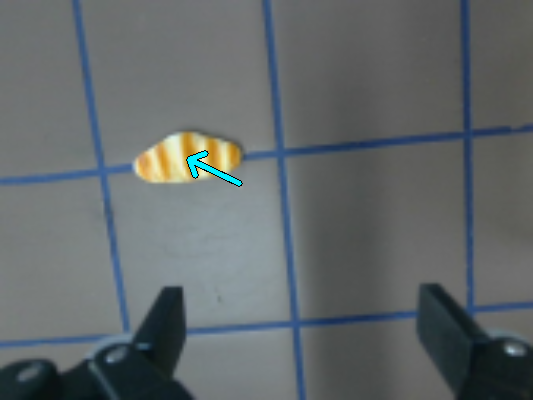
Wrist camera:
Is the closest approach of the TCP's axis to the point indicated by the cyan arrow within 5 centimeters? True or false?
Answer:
False
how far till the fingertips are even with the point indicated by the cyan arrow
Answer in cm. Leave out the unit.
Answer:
33.0
